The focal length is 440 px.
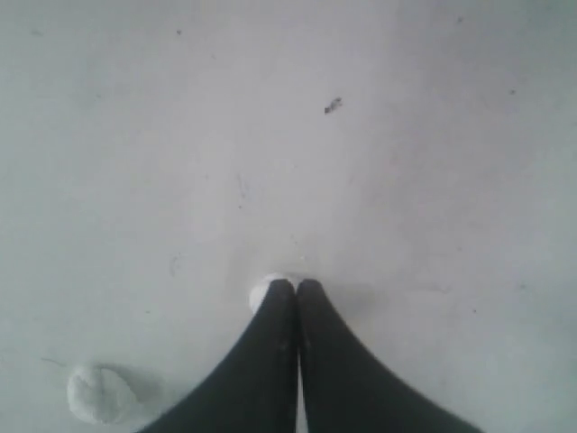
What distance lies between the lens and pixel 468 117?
16.4 cm

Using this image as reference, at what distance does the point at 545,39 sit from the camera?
162 mm

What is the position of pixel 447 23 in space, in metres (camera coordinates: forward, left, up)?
(0.155, -0.055, 0.060)

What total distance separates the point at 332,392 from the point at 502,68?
14.0cm

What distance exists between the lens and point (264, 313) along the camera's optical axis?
98 millimetres

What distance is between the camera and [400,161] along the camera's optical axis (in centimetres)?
16.4

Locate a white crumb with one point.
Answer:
[260,292]

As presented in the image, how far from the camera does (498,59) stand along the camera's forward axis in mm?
161

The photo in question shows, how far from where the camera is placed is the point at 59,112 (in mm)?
142

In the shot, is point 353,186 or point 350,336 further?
point 353,186

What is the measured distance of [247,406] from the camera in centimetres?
6.5

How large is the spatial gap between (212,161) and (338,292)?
0.228 feet

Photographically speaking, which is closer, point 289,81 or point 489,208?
point 289,81

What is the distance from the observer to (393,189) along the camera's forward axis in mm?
166

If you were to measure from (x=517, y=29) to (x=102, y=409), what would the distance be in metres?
0.201

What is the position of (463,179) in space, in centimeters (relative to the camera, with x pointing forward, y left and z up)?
(17.0, -6.7, 0.7)

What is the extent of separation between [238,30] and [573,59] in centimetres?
12.3

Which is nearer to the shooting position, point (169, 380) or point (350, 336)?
point (350, 336)
